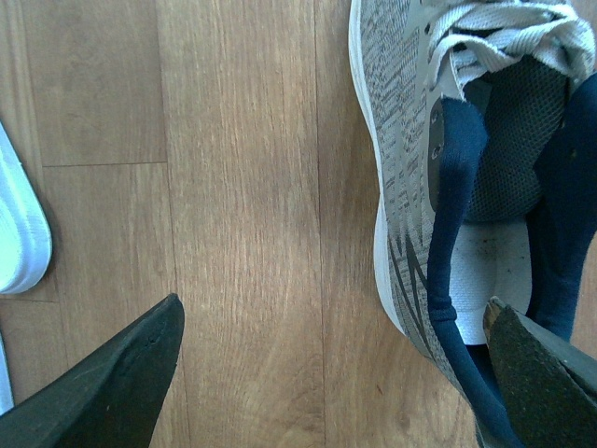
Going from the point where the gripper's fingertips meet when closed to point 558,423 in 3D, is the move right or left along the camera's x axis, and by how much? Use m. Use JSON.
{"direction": "right", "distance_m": 0.043}

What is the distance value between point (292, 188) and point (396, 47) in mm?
113

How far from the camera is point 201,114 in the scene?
24.8cm

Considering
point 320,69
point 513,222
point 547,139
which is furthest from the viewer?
point 320,69

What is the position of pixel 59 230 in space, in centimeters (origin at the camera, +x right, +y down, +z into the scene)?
(-18.3, 0.1, 28.3)

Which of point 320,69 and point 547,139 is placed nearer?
point 547,139

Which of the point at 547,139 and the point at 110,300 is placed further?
the point at 110,300

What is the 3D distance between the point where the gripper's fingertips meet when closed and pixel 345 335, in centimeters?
16.2

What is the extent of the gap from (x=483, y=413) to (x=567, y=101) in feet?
0.352

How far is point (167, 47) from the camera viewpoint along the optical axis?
246mm

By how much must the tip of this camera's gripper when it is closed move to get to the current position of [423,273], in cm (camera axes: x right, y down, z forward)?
(3.8, -0.4, 3.7)

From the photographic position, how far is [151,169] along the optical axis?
0.261 meters

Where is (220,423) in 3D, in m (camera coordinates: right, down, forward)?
(-0.059, 0.148, 0.282)

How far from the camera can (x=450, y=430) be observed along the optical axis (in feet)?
0.814

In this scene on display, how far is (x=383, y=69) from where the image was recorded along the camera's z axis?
17.0 centimetres

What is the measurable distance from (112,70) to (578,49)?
0.263 metres

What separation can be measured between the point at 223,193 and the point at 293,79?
0.087 m

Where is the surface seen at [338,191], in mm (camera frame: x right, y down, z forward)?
(26, -23, 240)

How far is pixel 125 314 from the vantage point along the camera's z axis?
283 mm

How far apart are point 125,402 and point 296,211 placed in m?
0.183

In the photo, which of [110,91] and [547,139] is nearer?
[547,139]

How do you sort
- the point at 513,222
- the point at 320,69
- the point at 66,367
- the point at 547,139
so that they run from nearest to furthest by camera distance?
the point at 547,139, the point at 513,222, the point at 320,69, the point at 66,367

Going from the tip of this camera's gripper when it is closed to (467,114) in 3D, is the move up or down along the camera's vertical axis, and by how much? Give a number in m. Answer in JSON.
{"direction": "up", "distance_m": 0.055}

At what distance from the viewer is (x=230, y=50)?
23.9 centimetres

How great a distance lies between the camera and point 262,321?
0.264 meters

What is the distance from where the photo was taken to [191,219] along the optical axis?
0.261m

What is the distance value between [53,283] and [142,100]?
0.529ft
